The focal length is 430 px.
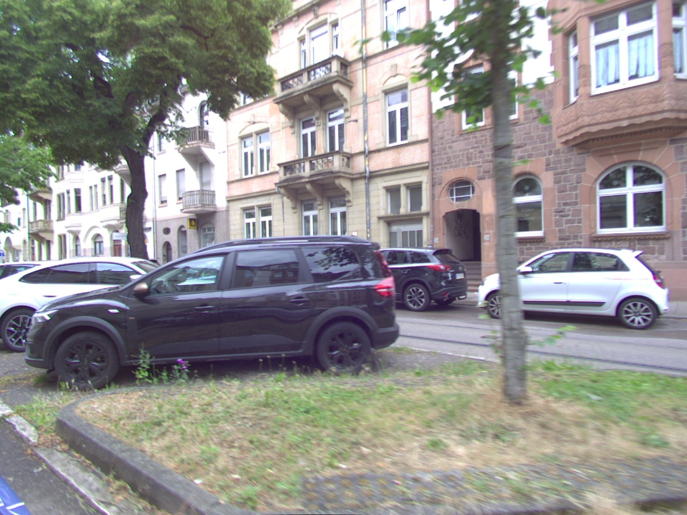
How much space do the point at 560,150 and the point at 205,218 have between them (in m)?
18.0

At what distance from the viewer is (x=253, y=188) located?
21.8m

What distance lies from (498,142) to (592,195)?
437 inches

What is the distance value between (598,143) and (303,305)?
1132 cm

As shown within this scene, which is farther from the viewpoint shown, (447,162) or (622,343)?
(447,162)

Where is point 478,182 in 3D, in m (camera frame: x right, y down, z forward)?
(4.52, -2.45, 14.65)

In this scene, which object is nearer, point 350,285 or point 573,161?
point 350,285

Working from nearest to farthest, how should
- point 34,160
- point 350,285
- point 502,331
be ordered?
point 350,285 < point 502,331 < point 34,160

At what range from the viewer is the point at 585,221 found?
1279cm

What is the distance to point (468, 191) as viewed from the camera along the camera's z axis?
17882 millimetres

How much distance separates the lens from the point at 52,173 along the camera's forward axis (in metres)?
14.0

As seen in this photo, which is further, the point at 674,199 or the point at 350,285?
the point at 674,199

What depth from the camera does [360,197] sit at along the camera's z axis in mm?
17435

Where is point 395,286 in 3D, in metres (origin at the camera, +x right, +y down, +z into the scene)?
(0.62, 0.33, 5.19)

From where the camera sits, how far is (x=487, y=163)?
1443 cm

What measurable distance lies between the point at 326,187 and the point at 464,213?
5.85 meters

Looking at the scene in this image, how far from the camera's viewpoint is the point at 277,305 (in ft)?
15.8

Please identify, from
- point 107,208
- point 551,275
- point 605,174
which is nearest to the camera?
point 551,275

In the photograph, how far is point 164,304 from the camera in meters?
4.60

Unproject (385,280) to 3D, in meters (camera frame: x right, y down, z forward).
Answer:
(0.49, 0.26, 5.11)

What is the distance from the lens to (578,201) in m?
12.9

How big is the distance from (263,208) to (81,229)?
2284cm

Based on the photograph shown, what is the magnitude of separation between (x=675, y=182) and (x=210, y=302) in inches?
716
